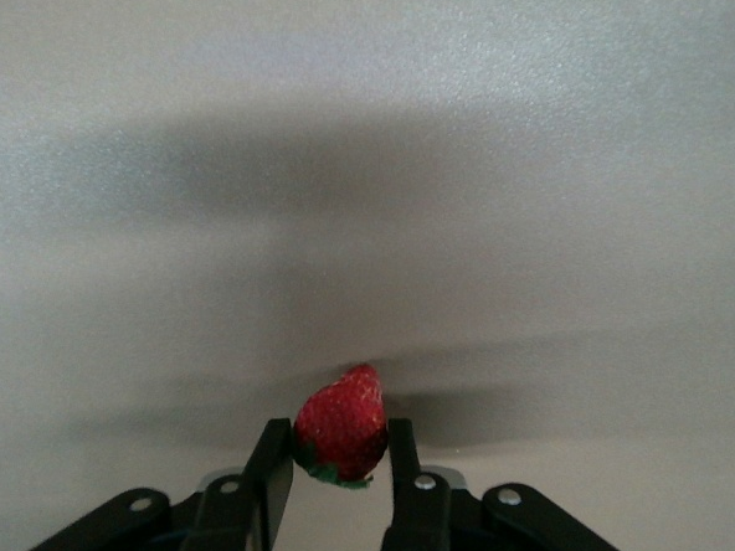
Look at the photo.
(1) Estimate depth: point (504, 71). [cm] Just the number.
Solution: 12.9
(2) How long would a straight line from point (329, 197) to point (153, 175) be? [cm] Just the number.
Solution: 5.4
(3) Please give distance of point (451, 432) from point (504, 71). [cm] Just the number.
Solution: 11.6
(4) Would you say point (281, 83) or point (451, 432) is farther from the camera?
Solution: point (451, 432)
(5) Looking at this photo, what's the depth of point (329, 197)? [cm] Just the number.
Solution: 14.3
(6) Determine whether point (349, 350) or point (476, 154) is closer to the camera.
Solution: point (476, 154)
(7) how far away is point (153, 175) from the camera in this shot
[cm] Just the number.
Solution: 14.4
